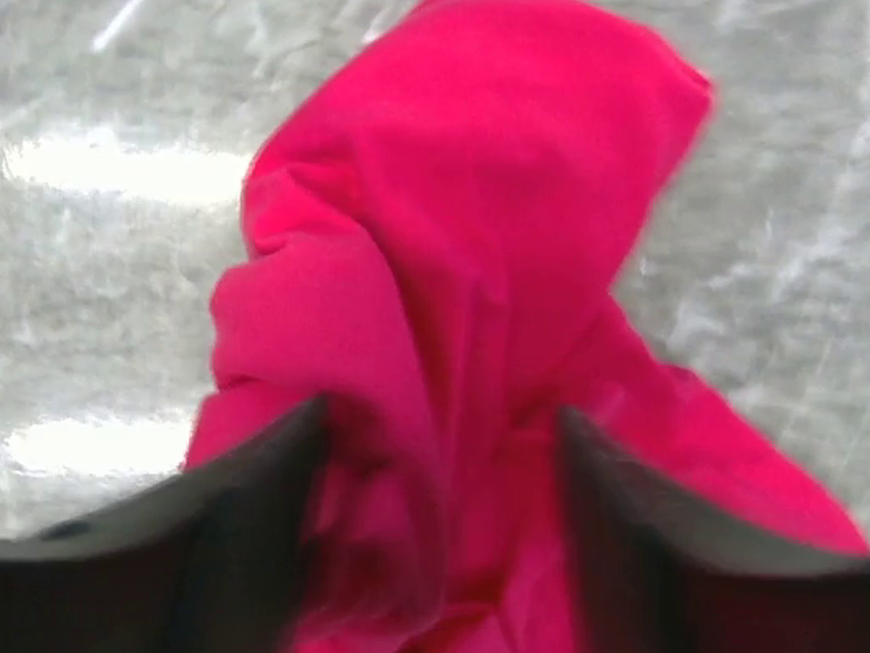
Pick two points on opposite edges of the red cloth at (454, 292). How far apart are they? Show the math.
Real span ≈ 21.8 cm
Endpoints: (371, 47), (574, 645)
Span in pixels = √((574 − 371)² + (645 − 47)²) = 632 px
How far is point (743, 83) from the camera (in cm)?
24.8
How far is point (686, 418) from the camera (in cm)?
24.7
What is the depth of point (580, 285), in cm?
20.6
